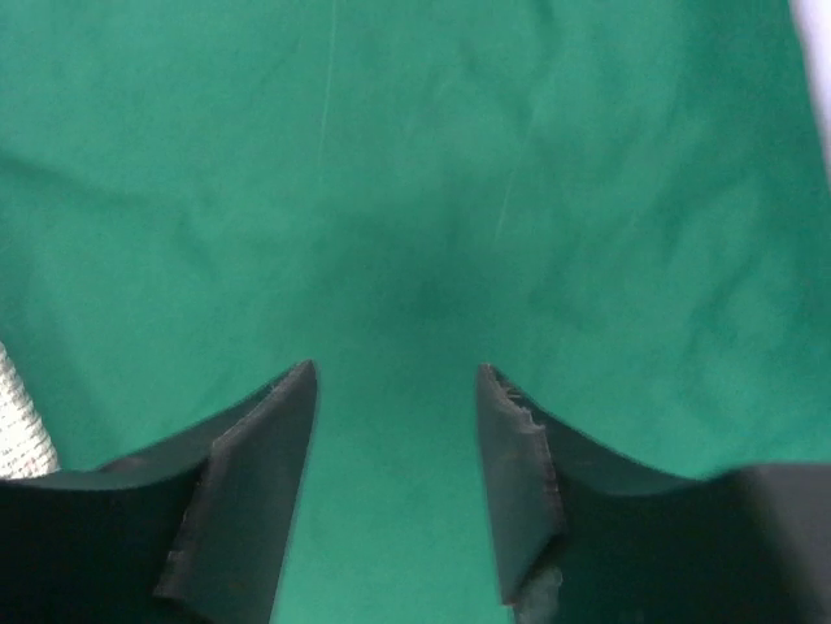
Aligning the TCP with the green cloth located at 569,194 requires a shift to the right.
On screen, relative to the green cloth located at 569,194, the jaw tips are lower.
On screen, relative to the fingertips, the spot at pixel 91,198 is higher.
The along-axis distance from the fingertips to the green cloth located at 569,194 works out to 11.3 cm.
